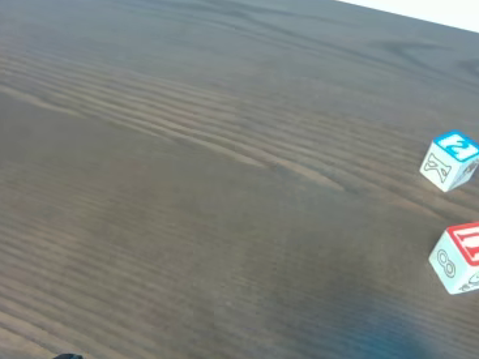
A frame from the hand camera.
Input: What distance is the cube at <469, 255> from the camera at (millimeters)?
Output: 245 millimeters.
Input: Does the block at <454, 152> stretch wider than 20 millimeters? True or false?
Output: True.
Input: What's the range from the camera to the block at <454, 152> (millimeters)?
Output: 309 millimeters.
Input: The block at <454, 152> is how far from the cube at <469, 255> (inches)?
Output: 3.8 inches.
